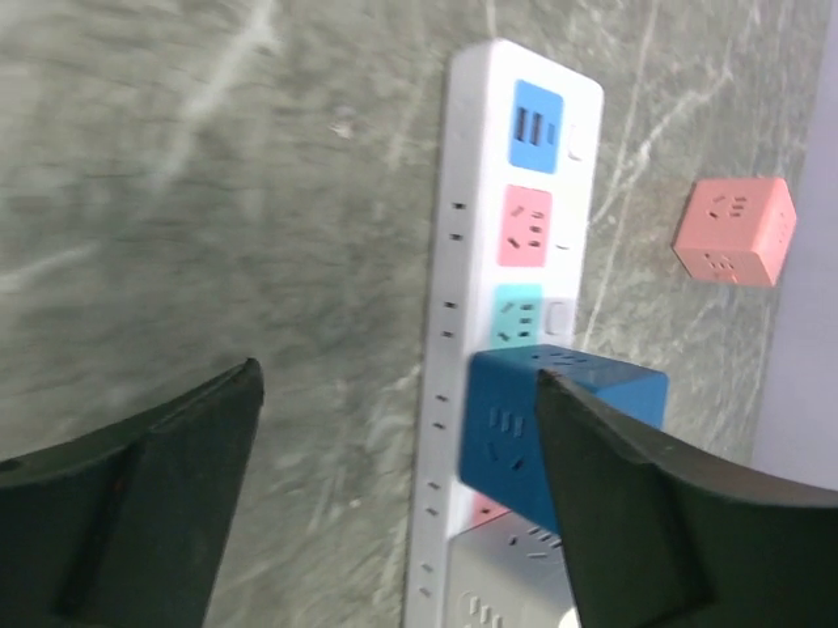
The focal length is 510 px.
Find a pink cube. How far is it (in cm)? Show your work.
Location: (737, 228)
Edges: (682, 223), (791, 234)
Size in the image = √((791 − 682)² + (234 − 223)²) = 110 px
Physical size ≈ 7.6 cm
Distance = focal length × physical size ÷ size in the image = 510 × 7.6 ÷ 110 = 35.2 cm
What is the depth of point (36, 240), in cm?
13.9
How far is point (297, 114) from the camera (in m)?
0.181
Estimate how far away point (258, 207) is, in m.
0.177
